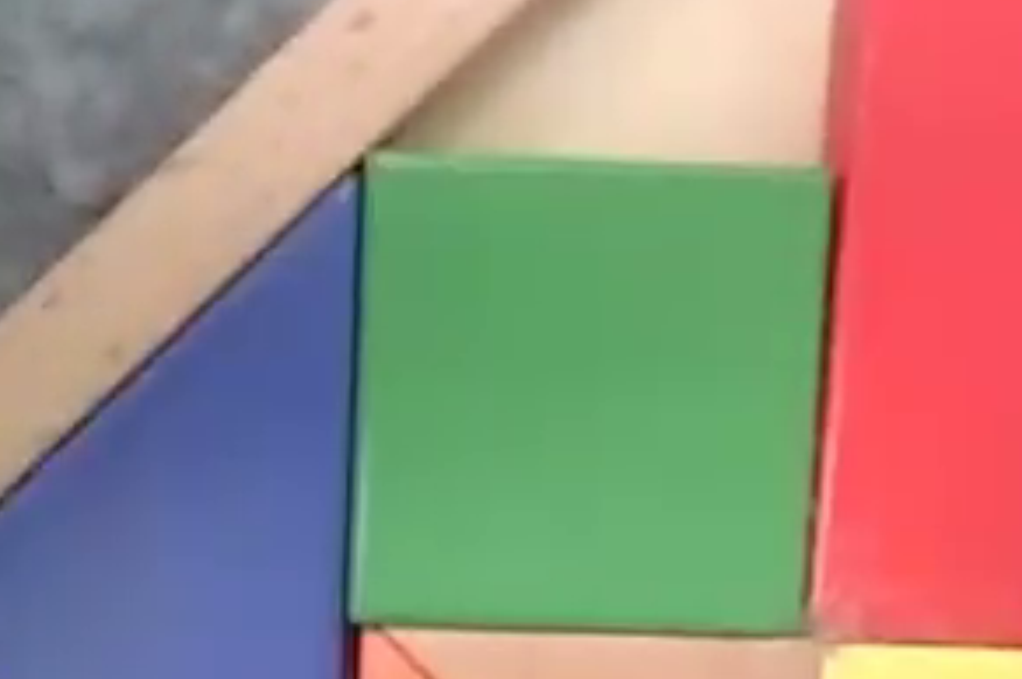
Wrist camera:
The gripper is over the green square located at (593, 386) and must go to the blue triangle located at (190, 586). Which way across the image should it move, right or left?
left
Is the horizontal gap from the square wooden tray located at (71, 337) to the right edge bigger than half the image width?
yes
Would the blue triangle located at (190, 586) be in the half of this photo touching the neighbouring image if the neighbour went on the left?
yes
Pushing it toward the image centre, which direction does the square wooden tray located at (71, 337) go: left or right?
right
